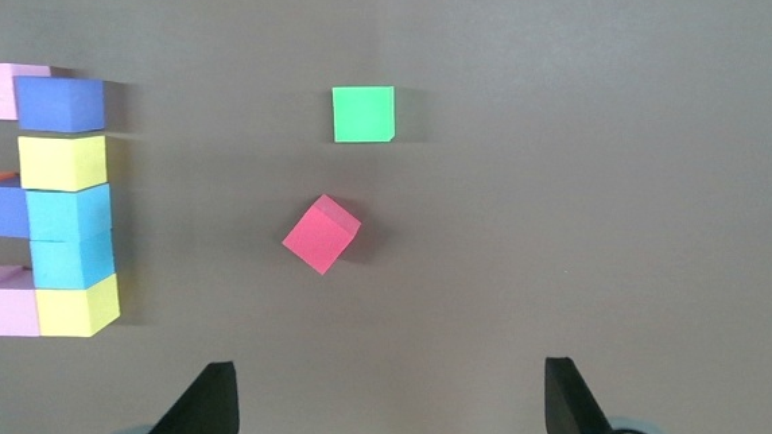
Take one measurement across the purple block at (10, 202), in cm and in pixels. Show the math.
True size ≈ 6.8 cm
Edges: (10, 178), (10, 236)
Size in pixels = 236 − 178 = 58 px
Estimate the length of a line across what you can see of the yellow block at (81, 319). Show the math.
True size ≈ 5.8 cm
Edges: (75, 290), (85, 336)
Size in pixels = √((85 − 75)² + (336 − 290)²) = 47 px
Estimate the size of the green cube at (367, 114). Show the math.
True size ≈ 6.5 cm
Edges: (334, 114), (394, 114)
Size in pixels = 394 − 334 = 60 px
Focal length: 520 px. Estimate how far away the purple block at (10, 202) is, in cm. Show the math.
Distance = focal length × true size / size in pixels = 520 × 6.8 / 58 = 61.0 cm
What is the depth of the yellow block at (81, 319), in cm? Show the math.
Distance = focal length × true size / size in pixels = 520 × 5.8 / 47 = 64.2 cm
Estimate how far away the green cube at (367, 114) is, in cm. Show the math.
Distance = focal length × true size / size in pixels = 520 × 6.5 / 60 = 56.3 cm
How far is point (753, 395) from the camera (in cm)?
67.4
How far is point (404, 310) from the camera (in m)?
0.672
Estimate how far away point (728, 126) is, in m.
0.614
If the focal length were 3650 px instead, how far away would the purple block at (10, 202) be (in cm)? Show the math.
Distance = focal length × true size / size in pixels = 3650 × 6.8 / 58 = 427.9 cm
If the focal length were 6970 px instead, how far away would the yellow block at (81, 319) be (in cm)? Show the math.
Distance = focal length × true size / size in pixels = 6970 × 5.8 / 47 = 860.1 cm
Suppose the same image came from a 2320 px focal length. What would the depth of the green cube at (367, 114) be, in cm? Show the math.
Distance = focal length × true size / size in pixels = 2320 × 6.5 / 60 = 251.3 cm
